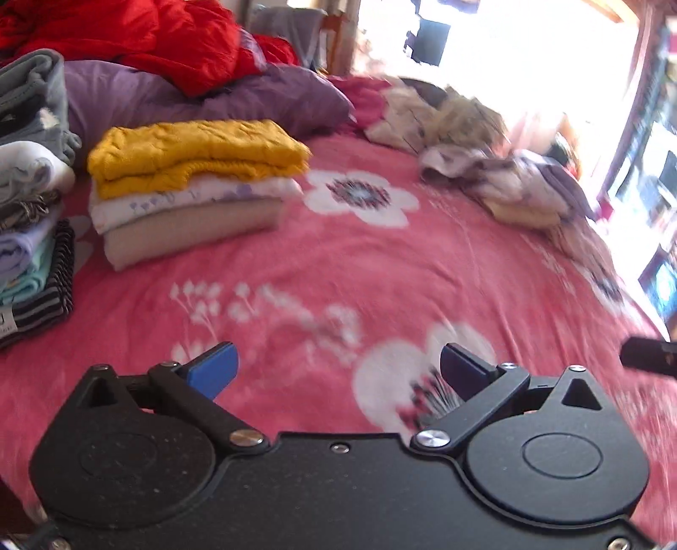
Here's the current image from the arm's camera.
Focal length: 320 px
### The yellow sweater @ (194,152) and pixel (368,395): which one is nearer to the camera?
pixel (368,395)

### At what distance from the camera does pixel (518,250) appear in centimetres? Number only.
53.2

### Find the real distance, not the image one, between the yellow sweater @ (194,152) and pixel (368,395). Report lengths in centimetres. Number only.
32.5

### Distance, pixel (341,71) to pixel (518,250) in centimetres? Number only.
192.6

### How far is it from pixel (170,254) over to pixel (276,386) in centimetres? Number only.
21.6

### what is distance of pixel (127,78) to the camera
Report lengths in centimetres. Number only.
39.4

